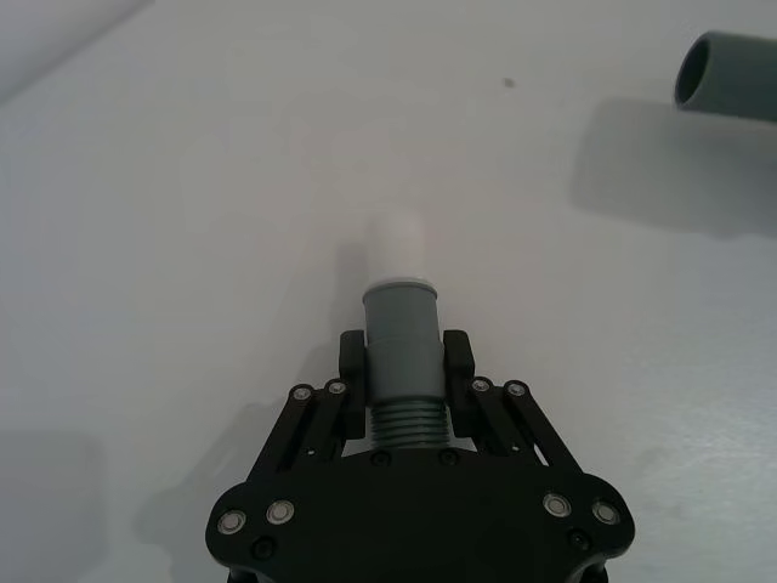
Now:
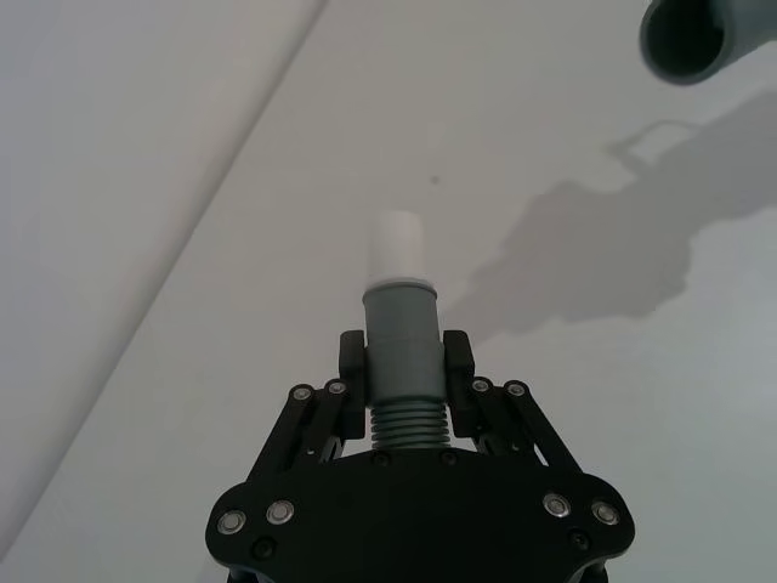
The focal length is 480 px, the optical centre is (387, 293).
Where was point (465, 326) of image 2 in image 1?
[446, 279]
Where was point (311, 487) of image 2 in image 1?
on the gripper
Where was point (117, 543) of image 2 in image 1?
out of view
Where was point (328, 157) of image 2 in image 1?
out of view
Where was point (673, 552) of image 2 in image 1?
out of view
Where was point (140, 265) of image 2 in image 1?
out of view
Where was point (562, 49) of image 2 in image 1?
out of view
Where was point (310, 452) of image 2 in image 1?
on the gripper
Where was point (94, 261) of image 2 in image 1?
out of view
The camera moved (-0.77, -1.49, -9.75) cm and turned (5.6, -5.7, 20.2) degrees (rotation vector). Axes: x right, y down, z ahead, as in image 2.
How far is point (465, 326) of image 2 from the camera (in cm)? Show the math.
Same point in image 1: (446, 279)
Lens distortion: small
Corrected for the turn = (446, 279) rotated by (-5.6, 5.7, -20.2) degrees = (494, 297)
Disparity in x = 494 - 465 = 29 px
Pixels from centre = 494 - 387 = 107 px
Depth = (focal length · move right - pixels from centre · move ahead) / disparity = (480 · (-0.77) - 107 · (-9.75)) / 29 = (-369.6 - (-1043.25)) / 29 = 673.65 / 29 = 23.2 cm
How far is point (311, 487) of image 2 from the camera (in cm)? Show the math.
Same point in image 1: it moves with the camera, so can't triangulate
Estimated depth ≈ 9.8 cm
